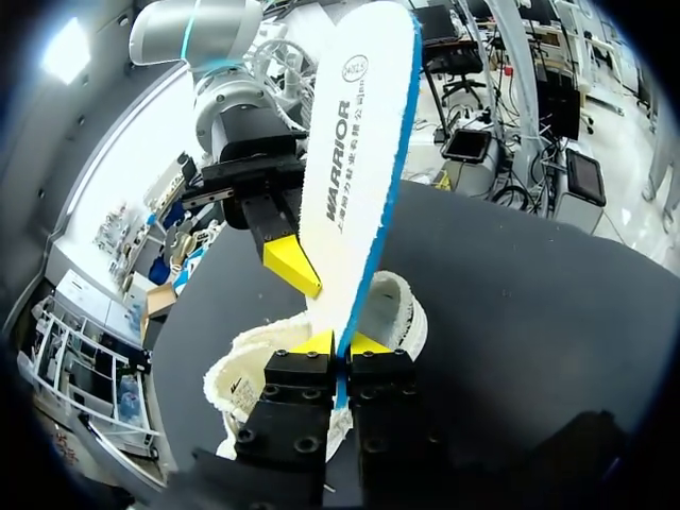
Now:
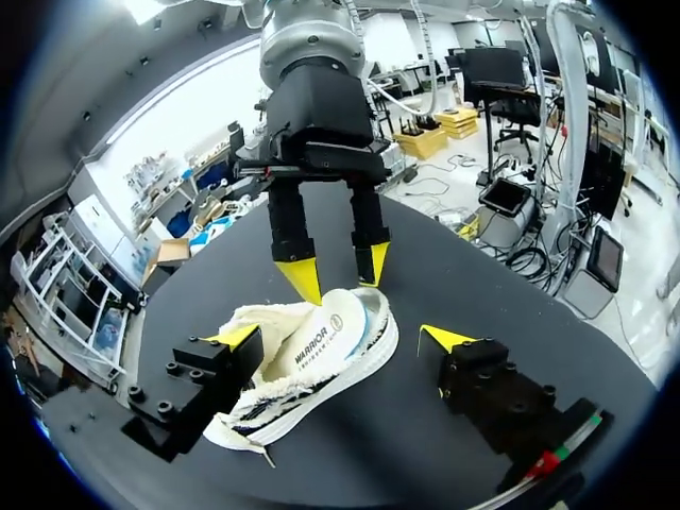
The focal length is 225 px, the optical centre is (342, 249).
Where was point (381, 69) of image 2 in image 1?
[310, 61]
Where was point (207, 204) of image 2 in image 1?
[178, 241]
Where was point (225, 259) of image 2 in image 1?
[210, 289]
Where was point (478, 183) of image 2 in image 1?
[436, 141]
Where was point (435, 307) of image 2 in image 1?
[446, 266]
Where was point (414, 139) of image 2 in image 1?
hidden
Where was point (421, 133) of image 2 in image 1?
hidden
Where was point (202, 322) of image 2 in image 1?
[208, 361]
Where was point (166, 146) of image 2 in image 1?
[124, 197]
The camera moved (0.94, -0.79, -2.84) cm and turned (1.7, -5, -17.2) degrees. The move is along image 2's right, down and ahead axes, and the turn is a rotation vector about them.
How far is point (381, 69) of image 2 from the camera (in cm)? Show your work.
In image 1: (310, 61)
Lens distortion: too large to triangulate
Estimated depth ~ 411.5 cm
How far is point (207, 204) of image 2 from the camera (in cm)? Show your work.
In image 1: (178, 241)
Lens distortion: too large to triangulate
Estimated depth ~ 107.1 cm
